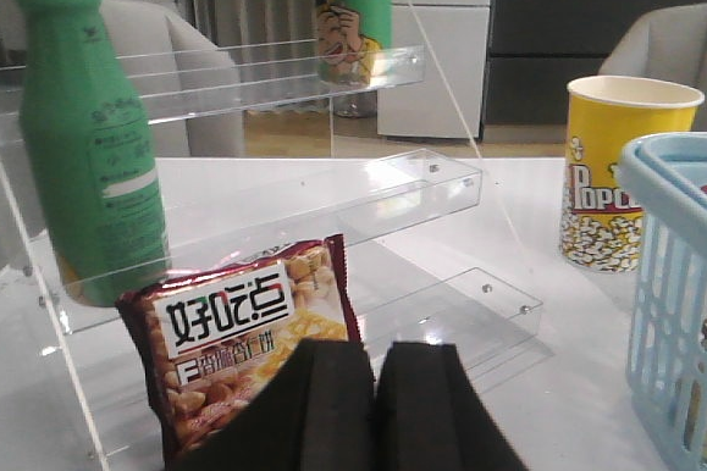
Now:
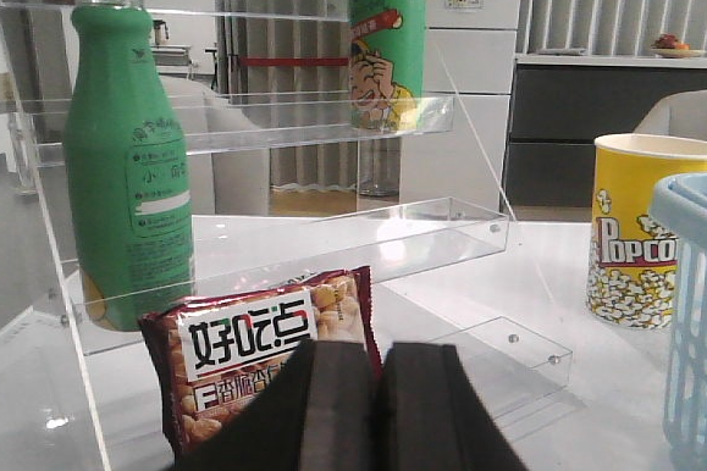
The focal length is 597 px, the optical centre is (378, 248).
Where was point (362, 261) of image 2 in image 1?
[336, 225]
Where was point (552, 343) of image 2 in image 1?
[523, 294]
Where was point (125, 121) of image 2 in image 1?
[84, 103]
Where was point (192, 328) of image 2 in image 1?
[169, 309]
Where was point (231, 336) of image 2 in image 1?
[208, 313]
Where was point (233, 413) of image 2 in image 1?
[215, 386]
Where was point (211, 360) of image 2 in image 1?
[191, 337]
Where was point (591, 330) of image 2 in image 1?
[562, 276]
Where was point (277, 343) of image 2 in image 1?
[255, 316]
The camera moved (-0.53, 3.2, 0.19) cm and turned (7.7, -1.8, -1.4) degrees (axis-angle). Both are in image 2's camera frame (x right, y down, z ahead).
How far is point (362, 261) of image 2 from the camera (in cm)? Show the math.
Match in image 1: (336, 225)
Lens distortion: small
Corrected for the turn = (336, 225) rotated by (-7.7, 1.8, 1.4) degrees = (354, 305)
Shift in y = 305 - 261 = 44 px
Pixels from centre = 305 - 248 = 57 px
Depth = (focal length · move down - pixels from centre · move ahead) / shift = (597 · 3.2 - 57 · 0.19) / 44 = (1910.4 - 10.83) / 44 = 1899.57 / 44 = 43.2 cm
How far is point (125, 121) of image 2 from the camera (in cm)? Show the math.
Match in image 1: (84, 103)
Lens distortion: small
Corrected for the turn = (84, 103) rotated by (-7.7, 1.8, 1.4) degrees = (116, 181)
Shift in y = 181 - 121 = 60 px
Pixels from centre = 181 - 248 = -67 px
Depth = (focal length · move down - pixels from centre · move ahead) / shift = (597 · 3.2 - (-67) · 0.19) / 60 = (1910.4 - (-12.73)) / 60 = 1923.13 / 60 = 32.1 cm
